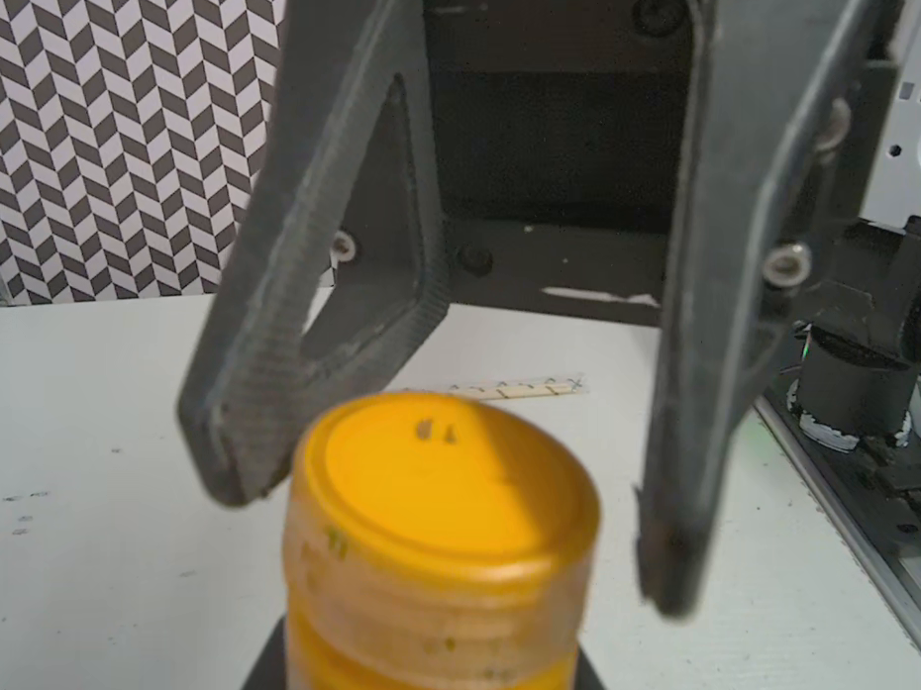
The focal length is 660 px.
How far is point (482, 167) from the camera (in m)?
0.134
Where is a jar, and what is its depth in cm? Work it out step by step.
Pixel: (439, 652)
Edges: (287, 597), (586, 597)
Apparent size = 586 - 287 = 299 px
Physical size ≈ 3.1 cm
Distance from the camera = focal length * physical size / apparent size = 660 * 3.1 / 299 = 6.8 cm
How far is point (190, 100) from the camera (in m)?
0.642
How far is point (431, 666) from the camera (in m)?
0.065
